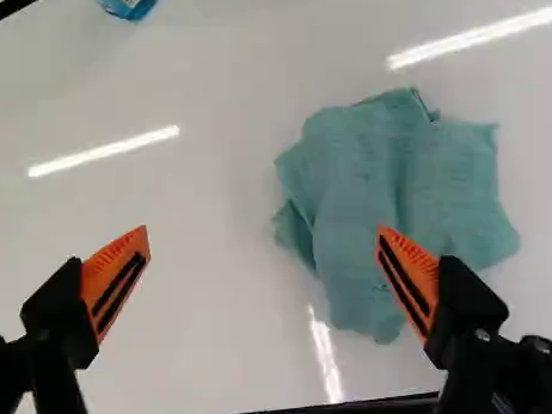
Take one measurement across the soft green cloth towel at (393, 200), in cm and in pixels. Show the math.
True size ≈ 20.7 cm
Endpoints: (303, 261), (493, 133)
Apparent size = √((493 - 303)² + (261 - 133)²) = 229 px
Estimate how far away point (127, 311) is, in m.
0.321
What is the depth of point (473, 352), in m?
0.096
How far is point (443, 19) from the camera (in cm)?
27.5
